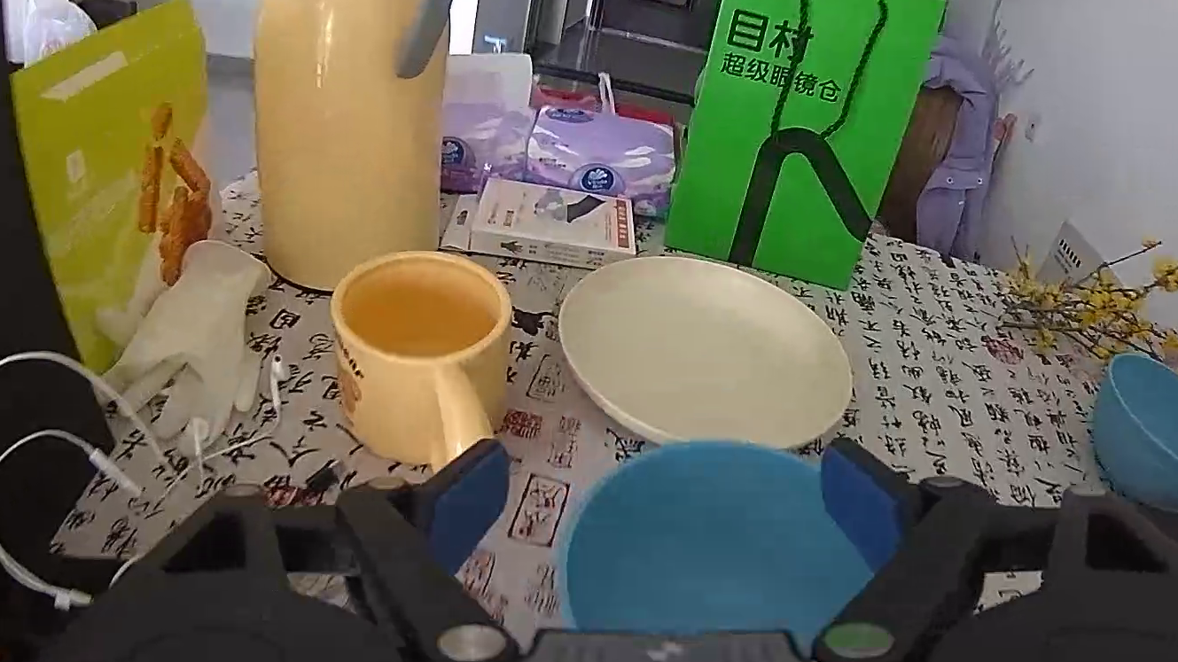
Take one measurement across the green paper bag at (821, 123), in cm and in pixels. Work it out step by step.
Actual size ≈ 16.8 cm
Endpoints: (697, 89), (900, 145)
Size in the image = √((900 − 697)² + (145 − 89)²) = 211 px
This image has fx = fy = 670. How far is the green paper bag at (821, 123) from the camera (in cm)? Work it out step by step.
Distance from the camera = focal length × actual size / size in the image = 670 × 16.8 / 211 = 53.3 cm
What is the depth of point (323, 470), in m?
0.291
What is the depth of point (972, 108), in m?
1.065
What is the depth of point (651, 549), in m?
0.276
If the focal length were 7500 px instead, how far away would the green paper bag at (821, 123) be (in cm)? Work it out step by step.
Distance from the camera = focal length × actual size / size in the image = 7500 × 16.8 / 211 = 597.2 cm
